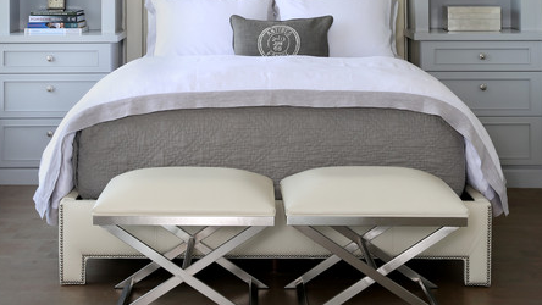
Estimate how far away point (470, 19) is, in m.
4.539
